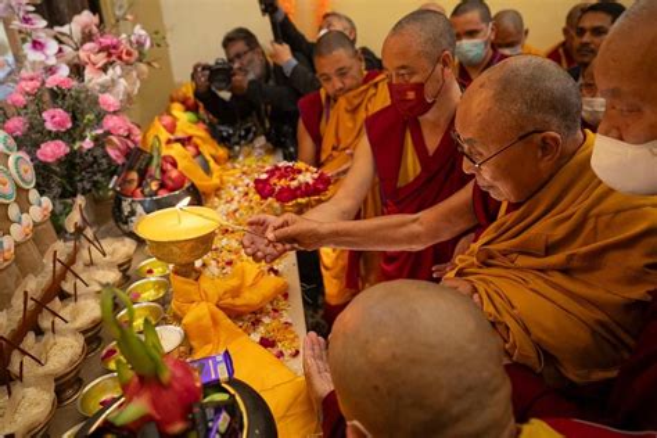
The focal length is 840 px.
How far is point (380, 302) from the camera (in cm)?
105.7
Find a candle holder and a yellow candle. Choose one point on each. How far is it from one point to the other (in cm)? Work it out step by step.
Candle holder: pixel (179, 236), depth ≈ 158.3 cm
Yellow candle: pixel (176, 223), depth ≈ 163.0 cm
Difference in the image plane ≈ 2.7 cm
Depth difference = 163.0 − 158.3 = 4.7 cm
Straight-line distance = √(difference in the image plane² + depth difference²) = √(2.7² + 4.7²) = 5.4 cm
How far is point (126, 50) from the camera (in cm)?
210.0
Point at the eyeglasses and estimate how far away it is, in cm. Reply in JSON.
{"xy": [495, 154], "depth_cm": 144.8}
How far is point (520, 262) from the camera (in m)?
1.456
